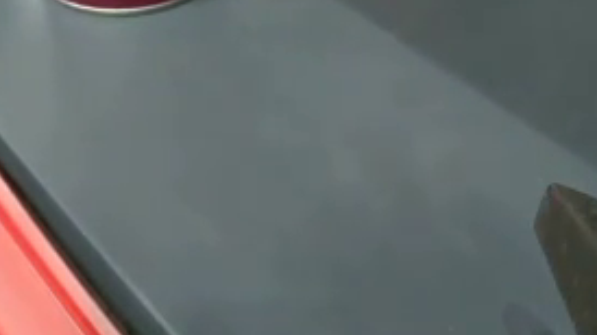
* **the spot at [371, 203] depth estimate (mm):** 205
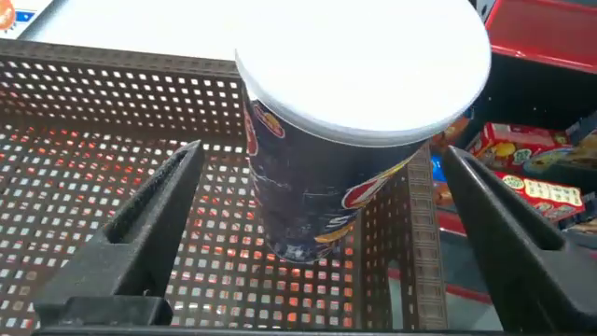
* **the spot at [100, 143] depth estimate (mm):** 292
